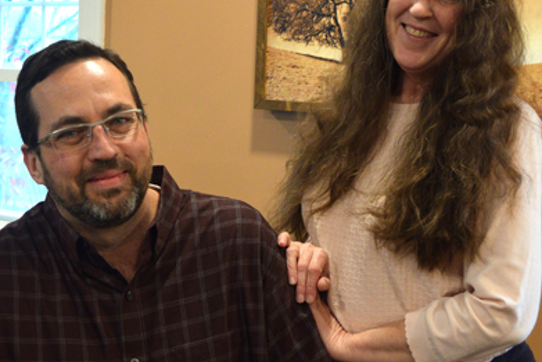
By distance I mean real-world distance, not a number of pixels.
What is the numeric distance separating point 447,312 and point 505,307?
9 cm

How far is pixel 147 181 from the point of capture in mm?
1520

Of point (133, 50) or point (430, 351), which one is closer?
point (430, 351)

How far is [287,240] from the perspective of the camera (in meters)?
1.56

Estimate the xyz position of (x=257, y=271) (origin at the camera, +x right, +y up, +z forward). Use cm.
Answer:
(-3, -16, 153)

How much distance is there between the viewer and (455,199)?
4.59 feet

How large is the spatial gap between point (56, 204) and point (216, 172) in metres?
1.27

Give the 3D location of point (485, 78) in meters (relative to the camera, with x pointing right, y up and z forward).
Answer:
(0.37, 0.17, 1.43)

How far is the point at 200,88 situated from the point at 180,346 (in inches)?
56.2

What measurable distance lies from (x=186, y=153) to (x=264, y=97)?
377mm

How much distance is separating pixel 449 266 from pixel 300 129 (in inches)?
20.7

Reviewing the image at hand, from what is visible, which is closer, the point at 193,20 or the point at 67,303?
the point at 67,303

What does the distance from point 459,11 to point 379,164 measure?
0.31m

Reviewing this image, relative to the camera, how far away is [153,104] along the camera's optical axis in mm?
2875

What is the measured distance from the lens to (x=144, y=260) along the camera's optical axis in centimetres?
150

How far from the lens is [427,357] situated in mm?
1403

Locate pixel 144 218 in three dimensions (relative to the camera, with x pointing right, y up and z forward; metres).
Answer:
(-0.23, -0.07, 1.54)

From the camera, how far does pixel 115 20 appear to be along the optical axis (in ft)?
9.54

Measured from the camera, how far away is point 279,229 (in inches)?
68.1

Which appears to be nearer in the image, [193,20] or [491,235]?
[491,235]

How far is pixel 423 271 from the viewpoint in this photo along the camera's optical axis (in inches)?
57.2
